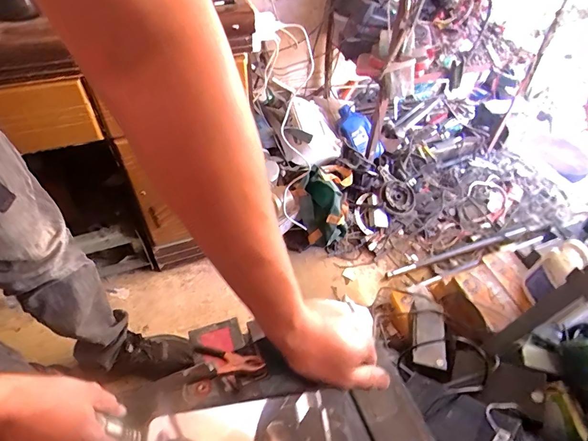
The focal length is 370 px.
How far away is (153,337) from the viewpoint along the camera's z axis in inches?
36.82

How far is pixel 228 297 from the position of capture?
1096mm

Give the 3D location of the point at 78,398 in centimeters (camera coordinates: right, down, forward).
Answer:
(-21.8, 18.0, 37.0)

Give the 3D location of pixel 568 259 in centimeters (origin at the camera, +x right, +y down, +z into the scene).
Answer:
(56.5, 8.0, 75.5)

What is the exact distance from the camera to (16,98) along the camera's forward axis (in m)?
0.643

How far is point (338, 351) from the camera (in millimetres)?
325

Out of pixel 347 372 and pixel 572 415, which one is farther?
pixel 572 415

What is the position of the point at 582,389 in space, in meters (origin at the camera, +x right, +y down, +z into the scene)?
(0.561, 0.328, 0.711)

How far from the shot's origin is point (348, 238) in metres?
1.189

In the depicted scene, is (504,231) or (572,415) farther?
(504,231)

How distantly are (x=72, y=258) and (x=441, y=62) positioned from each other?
1.019m

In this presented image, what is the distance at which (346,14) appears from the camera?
1.047 metres

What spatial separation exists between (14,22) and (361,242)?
0.971 metres

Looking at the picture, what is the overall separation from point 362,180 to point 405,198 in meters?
0.149

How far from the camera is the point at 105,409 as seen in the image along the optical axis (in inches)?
15.66

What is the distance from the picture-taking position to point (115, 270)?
3.550 ft

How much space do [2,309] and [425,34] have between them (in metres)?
1.340

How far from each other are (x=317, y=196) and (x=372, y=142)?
0.281 meters

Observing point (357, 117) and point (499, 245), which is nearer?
point (499, 245)

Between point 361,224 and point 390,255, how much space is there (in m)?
0.135

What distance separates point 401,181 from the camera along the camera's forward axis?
121.7 cm

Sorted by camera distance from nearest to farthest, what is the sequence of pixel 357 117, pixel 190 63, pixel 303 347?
1. pixel 190 63
2. pixel 303 347
3. pixel 357 117

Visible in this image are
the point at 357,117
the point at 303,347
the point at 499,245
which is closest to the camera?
the point at 303,347
